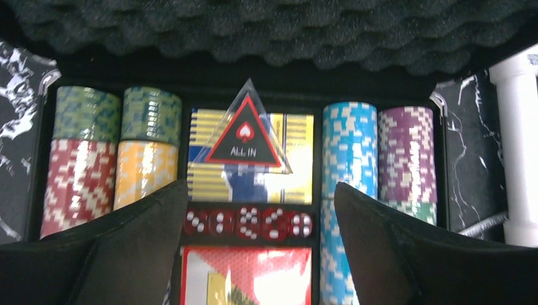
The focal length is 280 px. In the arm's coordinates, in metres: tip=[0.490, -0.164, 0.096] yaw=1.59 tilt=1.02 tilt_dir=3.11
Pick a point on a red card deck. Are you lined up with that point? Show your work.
Red card deck: pixel (244, 273)
Spot straight below the gripper: (254, 189)
Error right in the picture ≈ -0.007 m
Error up in the picture ≈ -0.058 m
Picture right, in the arm's axes = (cos(yaw), sin(yaw)) = (cos(1.59), sin(1.59)) = (-0.019, 1.000)
Picture up, in the arm's axes = (-sin(yaw), cos(yaw)) = (-1.000, -0.019)
Move = error right × picture right + error up × picture up = -0.007 × (-0.019, 1.000) + (-0.058) × (-1.000, -0.019) = (0.058, -0.006) m
Goal = tip + move = (0.490, -0.164) + (0.058, -0.006) = (0.548, -0.170) m
Length of the move = √(0.058² + (-0.006)²) = 0.058 m
Lined up (within 0.02 m)? 0.058 ≥ 0.02, so no
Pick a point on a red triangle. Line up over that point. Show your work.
Red triangle: pixel (243, 136)
Spot straight below the gripper: (254, 189)
Error right in the picture ≈ -0.009 m
Error up in the picture ≈ 0.035 m
Picture right, in the arm's axes = (cos(yaw), sin(yaw)) = (cos(1.59), sin(1.59)) = (-0.019, 1.000)
Picture up, in the arm's axes = (-sin(yaw), cos(yaw)) = (-1.000, -0.019)
Move = error right × picture right + error up × picture up = -0.009 × (-0.019, 1.000) + 0.035 × (-1.000, -0.019) = (-0.035, -0.010) m
Goal = tip + move = (0.490, -0.164) + (-0.035, -0.010) = (0.455, -0.174) m
Length of the move = √((-0.035)² + (-0.010)²) = 0.036 m
Lined up already (within 0.02 m)? 0.036 ≥ 0.02, so no
